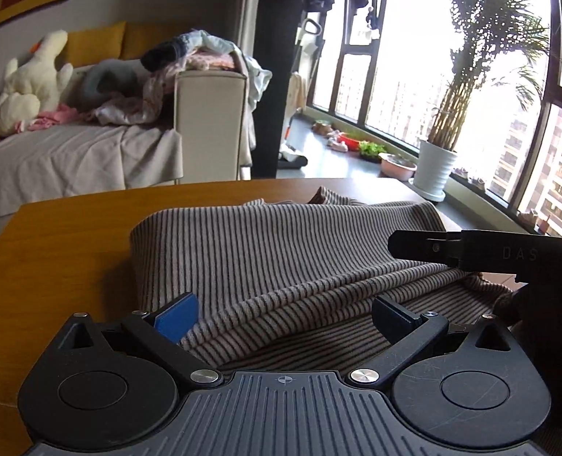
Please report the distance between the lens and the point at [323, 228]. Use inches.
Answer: 8 in
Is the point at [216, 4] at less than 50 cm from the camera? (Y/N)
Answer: N
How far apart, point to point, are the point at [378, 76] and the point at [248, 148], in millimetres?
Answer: 2304 mm
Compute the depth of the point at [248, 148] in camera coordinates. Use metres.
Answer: 1.15 m
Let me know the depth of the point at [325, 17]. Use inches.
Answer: 121 in
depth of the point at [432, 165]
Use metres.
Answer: 1.68 m
